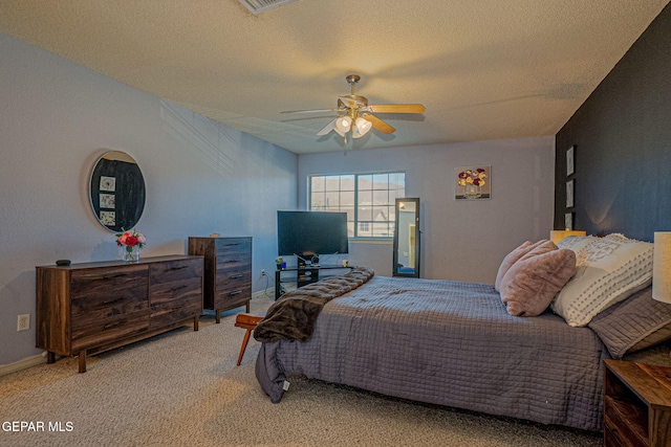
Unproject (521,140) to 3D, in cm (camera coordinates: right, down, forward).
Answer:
(269, -120, 488)

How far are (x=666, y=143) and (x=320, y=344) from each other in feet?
7.92

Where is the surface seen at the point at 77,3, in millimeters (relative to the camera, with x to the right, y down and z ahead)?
(-1573, -1340, 2053)

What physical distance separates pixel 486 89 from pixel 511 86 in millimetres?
204

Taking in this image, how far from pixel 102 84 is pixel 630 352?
4193 mm

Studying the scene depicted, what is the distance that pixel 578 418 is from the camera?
5.35ft

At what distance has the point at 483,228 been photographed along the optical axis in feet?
16.7

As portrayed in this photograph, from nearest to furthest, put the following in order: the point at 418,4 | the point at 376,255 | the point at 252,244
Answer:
the point at 418,4 < the point at 252,244 < the point at 376,255

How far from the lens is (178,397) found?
215 centimetres

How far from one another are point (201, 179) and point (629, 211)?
164 inches

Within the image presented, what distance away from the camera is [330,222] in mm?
5344

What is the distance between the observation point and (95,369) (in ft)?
8.34

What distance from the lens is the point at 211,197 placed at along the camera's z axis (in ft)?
13.9

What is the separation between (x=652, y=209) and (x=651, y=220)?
0.07m

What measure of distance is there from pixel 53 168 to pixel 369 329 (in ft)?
9.04

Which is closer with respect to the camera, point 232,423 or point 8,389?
point 232,423

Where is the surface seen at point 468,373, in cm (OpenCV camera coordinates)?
(70, 79, 178)

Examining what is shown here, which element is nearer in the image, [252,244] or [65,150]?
[65,150]

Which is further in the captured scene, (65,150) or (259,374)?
(65,150)

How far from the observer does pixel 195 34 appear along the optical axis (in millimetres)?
2336

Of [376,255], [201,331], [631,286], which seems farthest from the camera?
[376,255]

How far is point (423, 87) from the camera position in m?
3.17

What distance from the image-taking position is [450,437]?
1.78 meters
